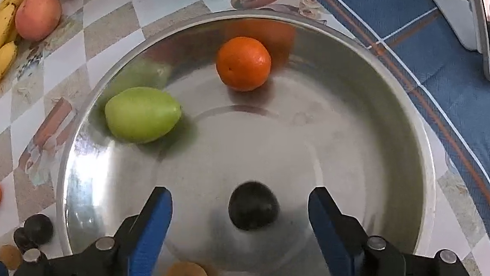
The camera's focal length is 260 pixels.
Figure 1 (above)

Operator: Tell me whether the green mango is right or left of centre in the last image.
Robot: Left.
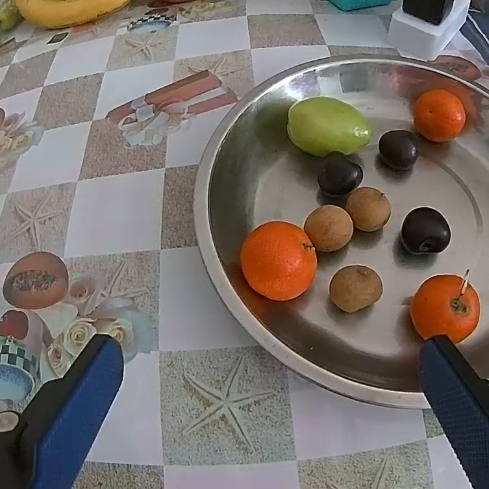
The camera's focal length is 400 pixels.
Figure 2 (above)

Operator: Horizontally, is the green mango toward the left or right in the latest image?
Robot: Right.
